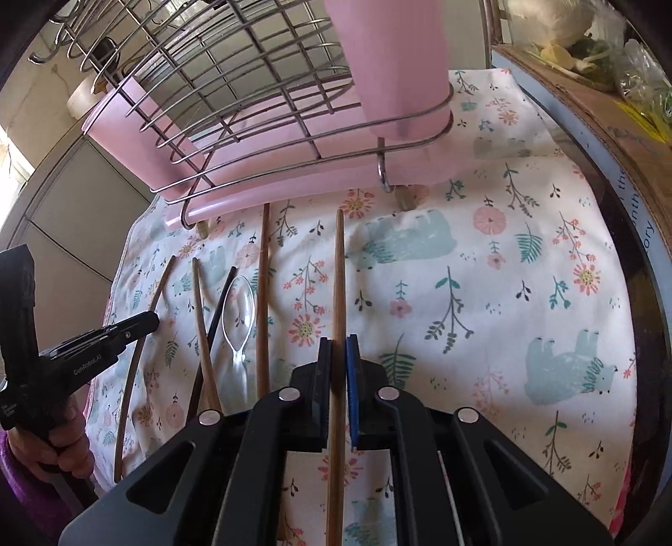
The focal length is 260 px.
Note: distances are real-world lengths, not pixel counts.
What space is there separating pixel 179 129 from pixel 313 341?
21.5 centimetres

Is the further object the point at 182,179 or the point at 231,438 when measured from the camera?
the point at 182,179

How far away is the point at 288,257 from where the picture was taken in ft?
0.576

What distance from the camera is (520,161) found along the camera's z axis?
0.465ft

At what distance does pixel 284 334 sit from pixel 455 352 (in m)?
0.098

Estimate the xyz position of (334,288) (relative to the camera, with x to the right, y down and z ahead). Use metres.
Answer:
(-0.001, 0.006, 0.142)

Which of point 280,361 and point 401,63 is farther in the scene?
point 280,361

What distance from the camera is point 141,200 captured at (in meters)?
0.772

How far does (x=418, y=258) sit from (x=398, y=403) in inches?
3.60

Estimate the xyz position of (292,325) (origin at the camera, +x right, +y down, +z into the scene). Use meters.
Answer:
(-0.027, 0.029, 0.153)

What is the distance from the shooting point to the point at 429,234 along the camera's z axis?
5.90 inches

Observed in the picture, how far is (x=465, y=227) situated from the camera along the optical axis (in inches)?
5.65

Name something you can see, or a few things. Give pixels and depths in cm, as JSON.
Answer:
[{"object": "spoon", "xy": [238, 311], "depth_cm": 17.0}]

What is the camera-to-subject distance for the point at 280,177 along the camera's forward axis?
166 millimetres

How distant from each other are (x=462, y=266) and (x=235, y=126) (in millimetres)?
261

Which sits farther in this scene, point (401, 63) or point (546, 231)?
point (546, 231)

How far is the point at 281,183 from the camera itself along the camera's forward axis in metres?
0.164

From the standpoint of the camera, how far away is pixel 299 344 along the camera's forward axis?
14.7cm
